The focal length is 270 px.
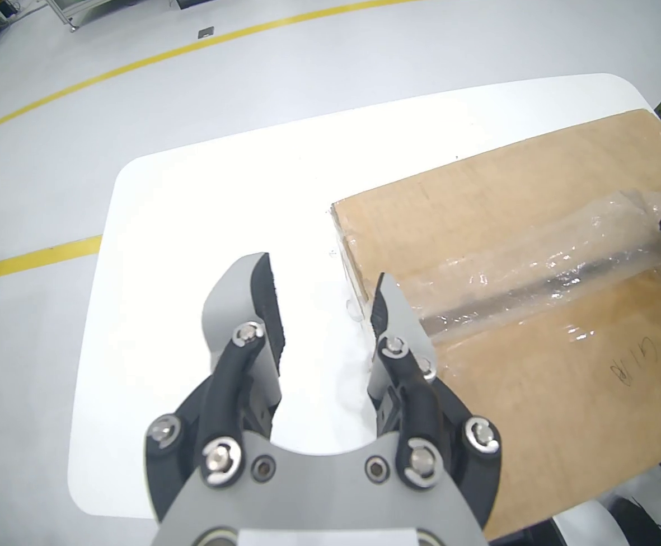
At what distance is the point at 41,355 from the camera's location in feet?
3.424

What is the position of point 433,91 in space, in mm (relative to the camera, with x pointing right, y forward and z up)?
(507, 1311, 896)

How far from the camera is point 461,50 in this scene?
1400 mm

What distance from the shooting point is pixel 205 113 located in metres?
1.419

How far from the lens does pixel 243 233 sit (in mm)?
419

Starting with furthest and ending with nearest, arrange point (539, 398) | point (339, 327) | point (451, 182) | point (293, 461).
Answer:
point (339, 327), point (451, 182), point (539, 398), point (293, 461)

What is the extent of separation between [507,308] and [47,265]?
1.805 meters

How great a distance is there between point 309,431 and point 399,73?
1664mm

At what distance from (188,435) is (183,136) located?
169.2 centimetres

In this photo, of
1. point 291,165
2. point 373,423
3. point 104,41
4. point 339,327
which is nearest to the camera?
point 373,423

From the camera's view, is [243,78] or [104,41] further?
[104,41]

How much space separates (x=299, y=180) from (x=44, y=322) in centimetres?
147.4

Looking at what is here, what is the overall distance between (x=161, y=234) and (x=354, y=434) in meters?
0.424

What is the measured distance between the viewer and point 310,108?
1349 millimetres

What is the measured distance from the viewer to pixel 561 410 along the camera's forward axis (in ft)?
0.491

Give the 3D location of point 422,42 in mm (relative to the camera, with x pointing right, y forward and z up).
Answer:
(509, 1450, 1274)

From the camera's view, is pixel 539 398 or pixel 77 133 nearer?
pixel 539 398

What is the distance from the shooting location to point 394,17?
1558mm

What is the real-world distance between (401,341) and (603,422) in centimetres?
16.2

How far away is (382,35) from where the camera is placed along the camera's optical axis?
150.4 centimetres

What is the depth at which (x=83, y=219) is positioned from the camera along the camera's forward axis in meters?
1.243

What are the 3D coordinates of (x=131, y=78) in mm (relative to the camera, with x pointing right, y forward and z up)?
(-1292, 1622, 1267)

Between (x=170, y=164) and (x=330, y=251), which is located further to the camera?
(x=170, y=164)
